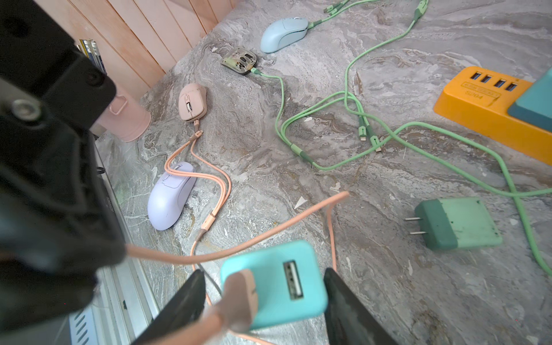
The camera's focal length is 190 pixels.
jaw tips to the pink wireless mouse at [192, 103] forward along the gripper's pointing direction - 356 millimeters.
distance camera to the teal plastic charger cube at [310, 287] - 77 millimeters.
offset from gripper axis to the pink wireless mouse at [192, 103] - 155 millimeters left, 24 millimeters up.
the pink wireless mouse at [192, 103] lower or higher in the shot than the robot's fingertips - Higher.
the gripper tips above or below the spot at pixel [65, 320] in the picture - Above.
